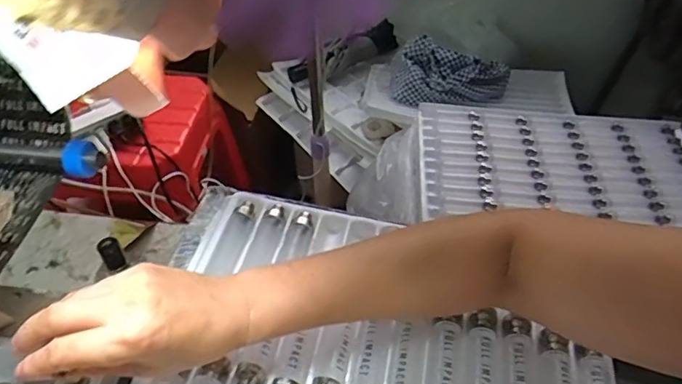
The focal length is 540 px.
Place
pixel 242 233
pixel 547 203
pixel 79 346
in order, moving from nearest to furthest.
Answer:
pixel 79 346 < pixel 242 233 < pixel 547 203

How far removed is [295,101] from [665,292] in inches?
40.21

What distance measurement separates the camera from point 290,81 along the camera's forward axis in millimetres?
1255

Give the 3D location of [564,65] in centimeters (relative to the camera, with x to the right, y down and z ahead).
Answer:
(66.6, -37.6, 160.6)

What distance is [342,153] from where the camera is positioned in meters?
1.16

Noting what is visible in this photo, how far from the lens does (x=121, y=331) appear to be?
0.29 m

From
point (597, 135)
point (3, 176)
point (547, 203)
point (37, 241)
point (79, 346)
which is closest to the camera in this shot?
point (79, 346)

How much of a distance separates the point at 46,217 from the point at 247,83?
2.288 ft

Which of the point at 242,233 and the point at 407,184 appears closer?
the point at 242,233

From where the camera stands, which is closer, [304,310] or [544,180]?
[304,310]

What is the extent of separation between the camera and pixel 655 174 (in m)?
0.85

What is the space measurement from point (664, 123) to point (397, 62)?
0.52 meters

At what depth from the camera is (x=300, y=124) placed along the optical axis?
119.8 cm

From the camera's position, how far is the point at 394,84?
46.70 inches

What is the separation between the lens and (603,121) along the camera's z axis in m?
0.93

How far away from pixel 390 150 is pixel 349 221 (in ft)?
1.55

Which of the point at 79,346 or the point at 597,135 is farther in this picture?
the point at 597,135

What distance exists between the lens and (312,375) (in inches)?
14.97

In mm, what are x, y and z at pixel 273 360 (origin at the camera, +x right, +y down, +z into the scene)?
(-49, 121, 384)

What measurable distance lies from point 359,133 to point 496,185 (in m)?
0.39

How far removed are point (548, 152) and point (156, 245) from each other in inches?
24.87

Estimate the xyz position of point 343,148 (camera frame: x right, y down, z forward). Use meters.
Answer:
(0.006, -0.095, 1.158)

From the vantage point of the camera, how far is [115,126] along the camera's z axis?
0.94 m
